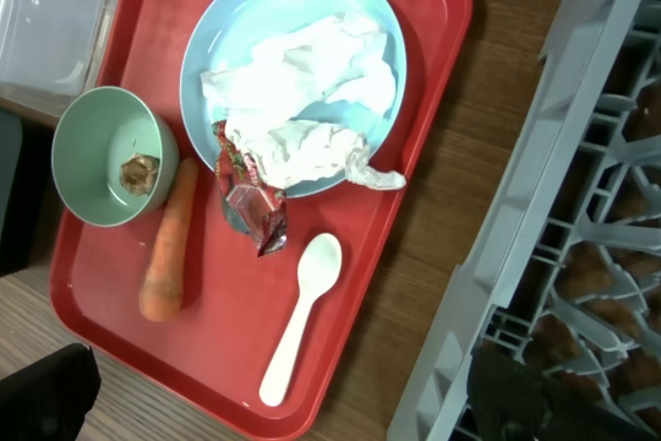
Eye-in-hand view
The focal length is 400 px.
[request] For someone facing the camera, would it be right to tell them the white tissue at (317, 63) is on their right compared to the carrot?
[reply] no
[request] In this photo, which edge of the carrot faces toward the white tissue: right or left?
[reply] right
[request] If a spotlight crossed the photo starting at the left edge, would it light the red tray at (203, 354) after or before lighting the centre?
[reply] before
